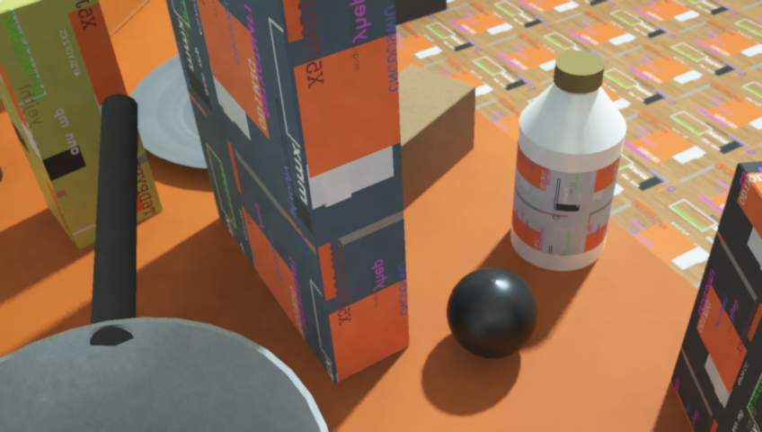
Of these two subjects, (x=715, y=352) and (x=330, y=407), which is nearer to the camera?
(x=715, y=352)

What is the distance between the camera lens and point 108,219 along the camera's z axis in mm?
424

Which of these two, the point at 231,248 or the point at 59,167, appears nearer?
the point at 59,167

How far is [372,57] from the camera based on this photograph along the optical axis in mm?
363

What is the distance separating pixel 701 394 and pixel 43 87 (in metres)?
0.447

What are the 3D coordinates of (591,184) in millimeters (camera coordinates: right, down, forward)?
(136, -20, 504)

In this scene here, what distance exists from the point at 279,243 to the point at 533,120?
180 mm

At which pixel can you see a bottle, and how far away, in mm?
[567, 167], 495 mm

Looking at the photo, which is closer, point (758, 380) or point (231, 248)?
point (758, 380)

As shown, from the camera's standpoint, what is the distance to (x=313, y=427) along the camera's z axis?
348 mm

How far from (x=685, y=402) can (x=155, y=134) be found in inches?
18.73

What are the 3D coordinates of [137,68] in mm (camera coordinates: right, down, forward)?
(-250, -150, 801)

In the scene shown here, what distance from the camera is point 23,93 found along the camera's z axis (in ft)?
1.668

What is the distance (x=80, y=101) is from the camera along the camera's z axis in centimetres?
53.6

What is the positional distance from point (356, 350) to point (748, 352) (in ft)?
0.721

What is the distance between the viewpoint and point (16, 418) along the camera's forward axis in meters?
0.388

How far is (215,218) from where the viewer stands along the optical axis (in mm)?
617

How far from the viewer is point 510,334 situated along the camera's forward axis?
46.4 cm
